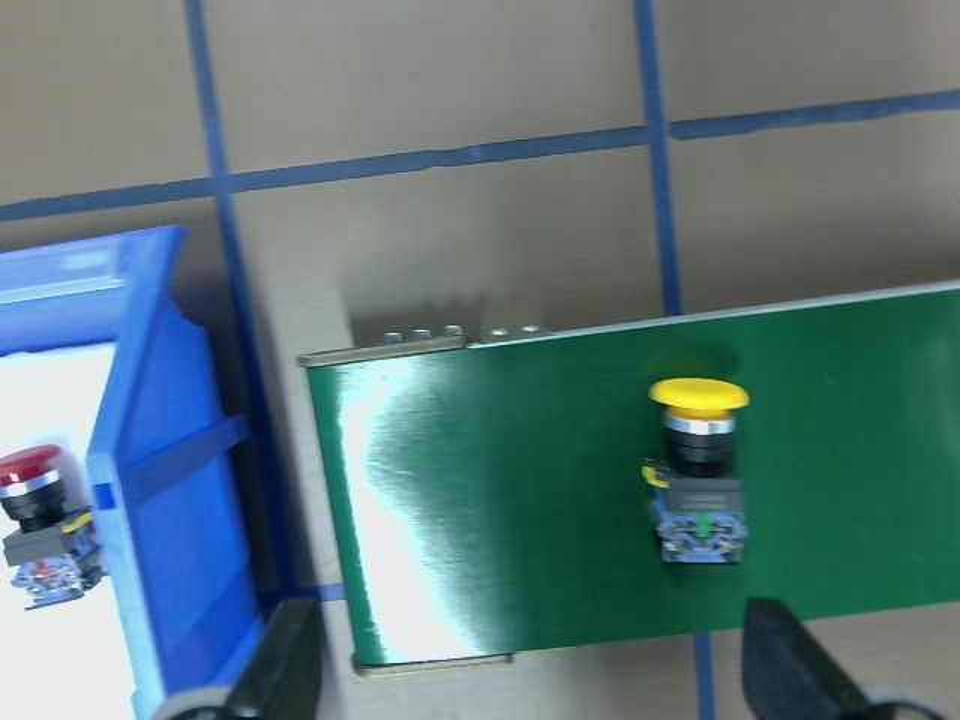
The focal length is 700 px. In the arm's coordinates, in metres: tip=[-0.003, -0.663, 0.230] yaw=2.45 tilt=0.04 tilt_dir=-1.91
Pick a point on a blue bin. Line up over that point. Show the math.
Blue bin: pixel (168, 521)
Spot straight below the gripper: (518, 458)
Error right in the picture ≈ -0.150 m
Error up in the picture ≈ -0.016 m
Picture right, in the arm's axes = (cos(yaw), sin(yaw)) = (cos(2.45), sin(2.45)) = (-0.770, 0.638)
Picture up, in the arm's axes = (-sin(yaw), cos(yaw)) = (-0.638, -0.770)
Move = error right × picture right + error up × picture up = -0.150 × (-0.770, 0.638) + (-0.016) × (-0.638, -0.770) = (0.126, -0.083) m
New position = tip + move = (-0.003, -0.663) + (0.126, -0.083) = (0.123, -0.746) m
Length of the move = √(0.126² + (-0.083)²) = 0.151 m
Lined up before the move (within 0.02 m)? 0.151 ≥ 0.02, so no
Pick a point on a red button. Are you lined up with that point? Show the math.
Red button: pixel (32, 464)
Spot straight below the gripper: (518, 458)
Error right in the picture ≈ -0.242 m
Error up in the picture ≈ -0.001 m
Picture right, in the arm's axes = (cos(yaw), sin(yaw)) = (cos(2.45), sin(2.45)) = (-0.770, 0.638)
Picture up, in the arm's axes = (-sin(yaw), cos(yaw)) = (-0.638, -0.770)
Move = error right × picture right + error up × picture up = -0.242 × (-0.770, 0.638) + (-0.001) × (-0.638, -0.770) = (0.187, -0.154) m
New position = tip + move = (-0.003, -0.663) + (0.187, -0.154) = (0.184, -0.817) m
Length of the move = √(0.187² + (-0.154)²) = 0.242 m
Lined up (within 0.02 m)? 0.242 ≥ 0.02, so no
